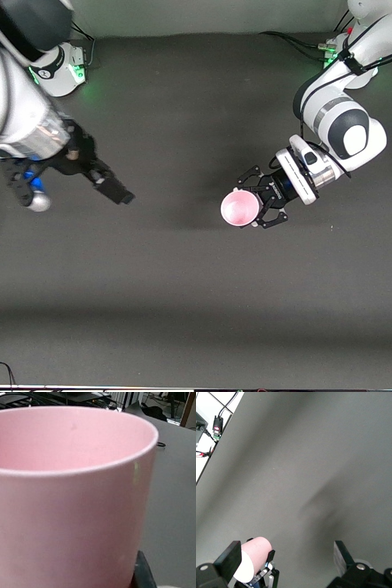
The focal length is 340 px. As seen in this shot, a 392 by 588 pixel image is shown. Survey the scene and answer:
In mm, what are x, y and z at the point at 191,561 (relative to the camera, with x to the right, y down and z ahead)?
(165, 125, 632)

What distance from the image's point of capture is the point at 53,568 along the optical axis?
0.100 m

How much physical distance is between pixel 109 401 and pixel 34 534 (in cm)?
132.5

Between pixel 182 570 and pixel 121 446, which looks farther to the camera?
pixel 182 570

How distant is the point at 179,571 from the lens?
601mm

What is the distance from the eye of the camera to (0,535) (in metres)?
0.095

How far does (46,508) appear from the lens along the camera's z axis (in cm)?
8.8

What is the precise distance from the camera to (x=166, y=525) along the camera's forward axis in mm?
717

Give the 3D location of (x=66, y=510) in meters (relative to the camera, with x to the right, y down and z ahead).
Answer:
(-0.008, 0.005, 0.089)

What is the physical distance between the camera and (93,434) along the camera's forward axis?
145mm

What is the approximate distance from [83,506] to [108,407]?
4.171 feet

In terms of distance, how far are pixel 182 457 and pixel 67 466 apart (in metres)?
0.964

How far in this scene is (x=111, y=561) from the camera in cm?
10.7

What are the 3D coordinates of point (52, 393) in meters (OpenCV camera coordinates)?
(-0.164, -0.350, 1.208)

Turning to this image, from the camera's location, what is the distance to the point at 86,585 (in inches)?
4.20

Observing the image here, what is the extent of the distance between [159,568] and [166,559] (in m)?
0.034

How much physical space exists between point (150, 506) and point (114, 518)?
2.250 feet

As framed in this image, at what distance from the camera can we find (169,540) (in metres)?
0.674
